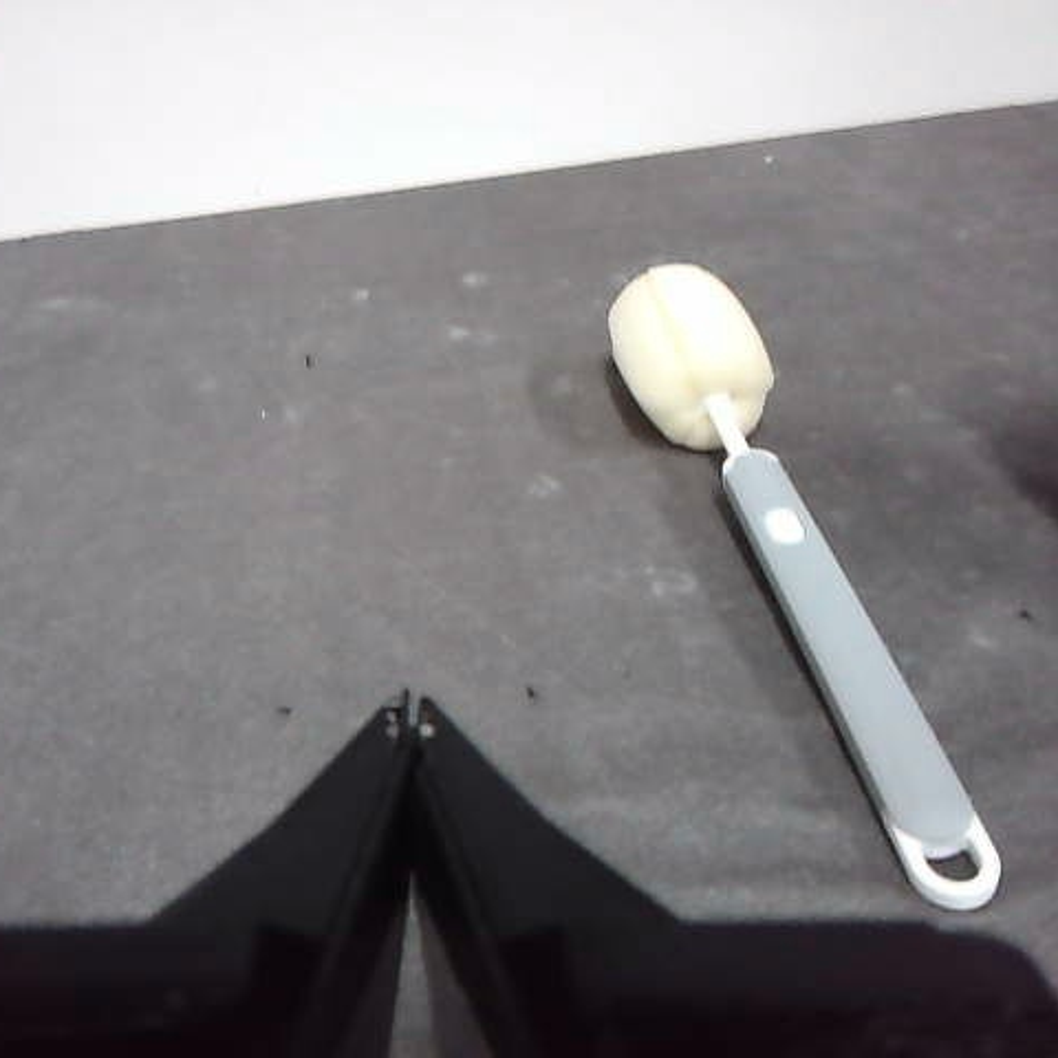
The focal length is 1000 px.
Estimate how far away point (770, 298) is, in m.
0.497
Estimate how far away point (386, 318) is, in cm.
52.9
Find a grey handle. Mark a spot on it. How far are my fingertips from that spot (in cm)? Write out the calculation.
Where the fingertips would meet: at (407, 732), depth ≈ 13.3 cm
Grey handle: at (913, 783), depth ≈ 23.4 cm
Forward = object depth - fingertip depth = 23.4 - 13.3 = 10.1 cm
Right of the fingertips ≈ 11.7 cm
Down from the fingertips ≈ 3.2 cm
Total distance = √(forward² + right² + down²) = √(10.1² + 11.7² + 3.2²) = 15.8 cm
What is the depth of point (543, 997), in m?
0.062
